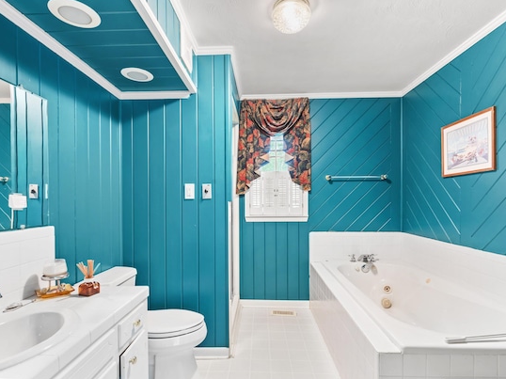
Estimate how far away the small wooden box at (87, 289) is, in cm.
137.5
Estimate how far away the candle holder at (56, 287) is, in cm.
138.5
